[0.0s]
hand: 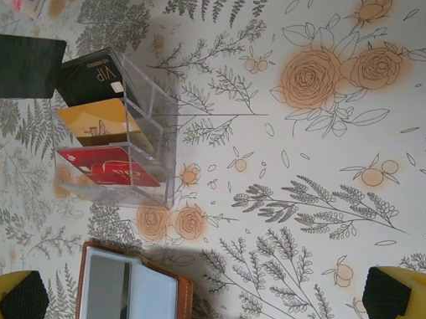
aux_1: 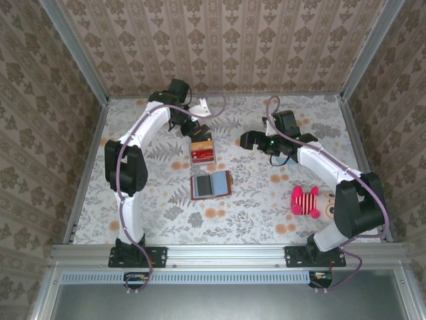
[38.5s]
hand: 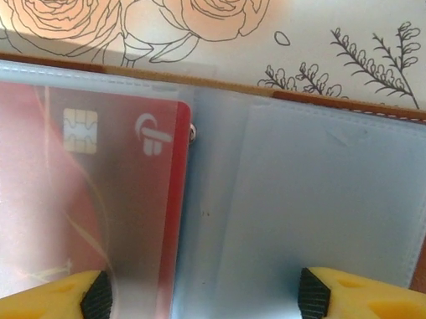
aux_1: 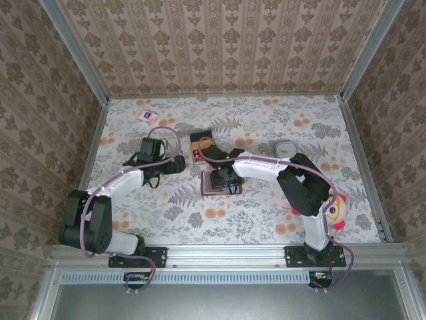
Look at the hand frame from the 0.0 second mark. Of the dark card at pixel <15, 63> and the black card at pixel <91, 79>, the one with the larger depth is the black card.
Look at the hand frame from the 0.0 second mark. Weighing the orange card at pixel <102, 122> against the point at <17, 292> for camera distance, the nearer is the point at <17, 292>.
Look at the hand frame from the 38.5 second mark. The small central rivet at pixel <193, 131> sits 0.08 m from the camera.
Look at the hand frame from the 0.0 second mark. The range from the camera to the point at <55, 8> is 0.42 m.
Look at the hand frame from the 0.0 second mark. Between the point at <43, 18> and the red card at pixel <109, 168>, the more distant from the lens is the point at <43, 18>.
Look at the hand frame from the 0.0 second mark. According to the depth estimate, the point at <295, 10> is 0.24 m from the camera.
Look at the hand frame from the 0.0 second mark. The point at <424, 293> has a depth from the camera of 0.07 m.
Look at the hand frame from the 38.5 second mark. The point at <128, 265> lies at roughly 0.09 m from the camera.
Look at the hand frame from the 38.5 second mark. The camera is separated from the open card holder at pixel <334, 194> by 0.09 m.
